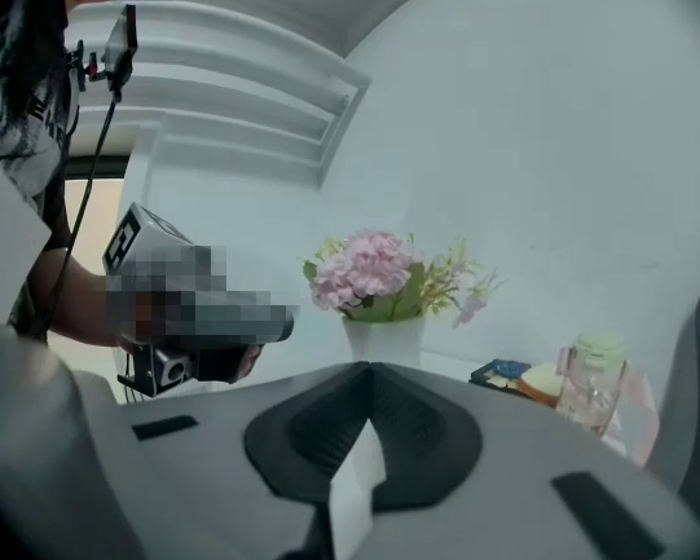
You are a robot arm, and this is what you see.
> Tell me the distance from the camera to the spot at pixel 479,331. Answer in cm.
46.2 centimetres
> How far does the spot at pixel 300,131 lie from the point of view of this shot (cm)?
105.5 centimetres
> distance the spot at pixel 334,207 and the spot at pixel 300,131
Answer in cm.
61.5 centimetres
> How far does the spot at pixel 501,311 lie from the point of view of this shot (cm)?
41.2 centimetres
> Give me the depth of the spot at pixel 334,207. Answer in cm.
100.8 centimetres
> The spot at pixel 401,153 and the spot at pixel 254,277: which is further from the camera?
the spot at pixel 254,277
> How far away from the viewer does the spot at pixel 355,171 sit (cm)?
84.8 centimetres
